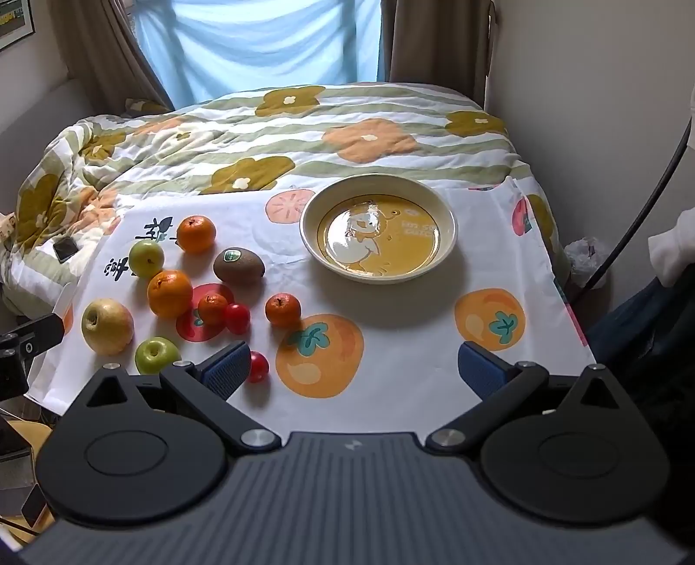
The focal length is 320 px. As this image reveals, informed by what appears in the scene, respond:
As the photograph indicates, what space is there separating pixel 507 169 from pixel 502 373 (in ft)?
2.823

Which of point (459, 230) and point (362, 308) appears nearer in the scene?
point (362, 308)

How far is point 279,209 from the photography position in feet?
1.551

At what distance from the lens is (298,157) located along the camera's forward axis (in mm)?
884

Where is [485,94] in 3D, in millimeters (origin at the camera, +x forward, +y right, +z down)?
(1308, 650, -835)

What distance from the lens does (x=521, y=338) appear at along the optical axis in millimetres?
322

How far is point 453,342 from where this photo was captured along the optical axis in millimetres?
327

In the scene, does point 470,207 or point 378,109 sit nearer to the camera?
point 470,207

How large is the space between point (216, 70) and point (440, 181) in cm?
137.6

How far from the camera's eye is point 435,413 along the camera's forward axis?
0.279 metres

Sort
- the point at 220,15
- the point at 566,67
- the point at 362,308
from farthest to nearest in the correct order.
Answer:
the point at 220,15 > the point at 566,67 > the point at 362,308

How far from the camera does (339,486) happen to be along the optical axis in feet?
0.146

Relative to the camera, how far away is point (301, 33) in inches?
50.73

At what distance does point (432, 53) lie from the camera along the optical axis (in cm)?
124.2

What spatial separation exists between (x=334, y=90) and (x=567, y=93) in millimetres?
887

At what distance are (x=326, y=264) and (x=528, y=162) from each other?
1.082 m

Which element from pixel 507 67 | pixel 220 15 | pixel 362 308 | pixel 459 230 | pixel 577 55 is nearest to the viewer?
pixel 362 308

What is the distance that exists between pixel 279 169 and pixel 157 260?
53.7cm

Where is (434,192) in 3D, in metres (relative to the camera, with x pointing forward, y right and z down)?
(0.433, 0.115, -0.104)

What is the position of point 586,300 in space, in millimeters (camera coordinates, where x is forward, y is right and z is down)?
(781, 703, 100)

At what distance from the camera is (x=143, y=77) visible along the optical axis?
1.242m

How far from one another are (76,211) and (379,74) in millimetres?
1486

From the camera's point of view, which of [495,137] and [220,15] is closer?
[495,137]
